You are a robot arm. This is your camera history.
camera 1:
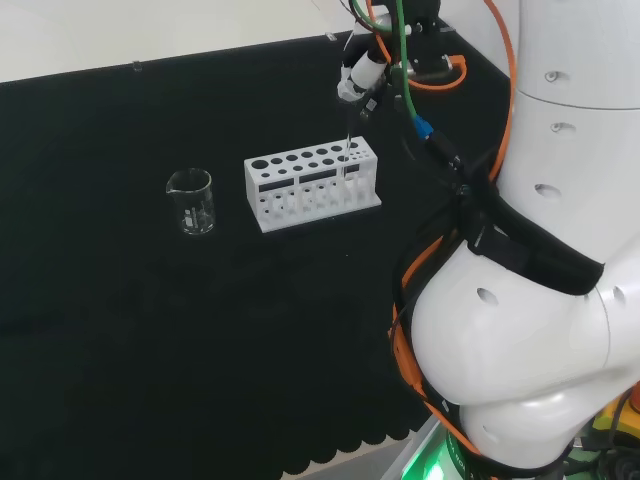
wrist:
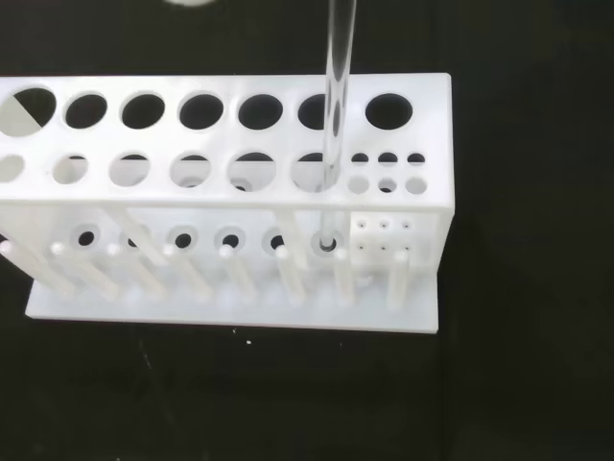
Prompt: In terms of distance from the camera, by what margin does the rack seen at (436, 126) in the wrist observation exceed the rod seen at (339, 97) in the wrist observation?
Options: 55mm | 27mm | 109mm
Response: 55mm

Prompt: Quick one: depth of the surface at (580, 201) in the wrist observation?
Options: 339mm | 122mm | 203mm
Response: 339mm

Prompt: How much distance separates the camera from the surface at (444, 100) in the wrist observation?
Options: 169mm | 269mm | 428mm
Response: 269mm

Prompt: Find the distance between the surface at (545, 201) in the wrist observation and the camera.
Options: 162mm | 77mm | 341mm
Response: 341mm

